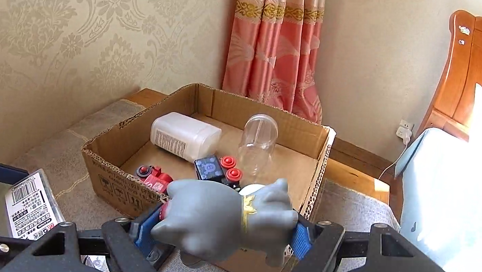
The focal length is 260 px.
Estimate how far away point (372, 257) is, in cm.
6.3
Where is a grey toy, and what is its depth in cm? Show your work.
Position in the image: (222, 220)
Endpoints: (163, 217), (297, 223)
Span in pixels = √((297 − 163)² + (223 − 217)²) = 134 px
Actual span ≈ 6.0 cm
Distance = focal length × actual span / span in pixels = 260 × 6.0 / 134 = 11.6 cm
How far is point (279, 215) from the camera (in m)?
0.11
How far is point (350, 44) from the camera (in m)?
1.11
